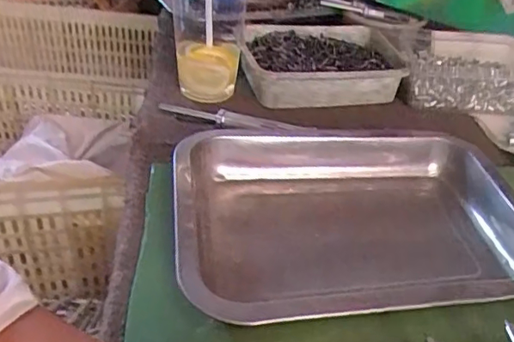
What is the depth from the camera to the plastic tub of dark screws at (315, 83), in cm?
61.1
